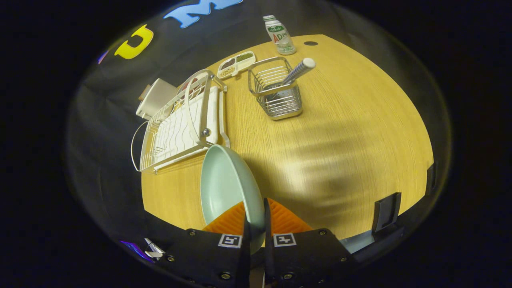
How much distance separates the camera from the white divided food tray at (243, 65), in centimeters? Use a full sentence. Looking through the camera, the white divided food tray at (243, 65) is about 35.3 cm away.
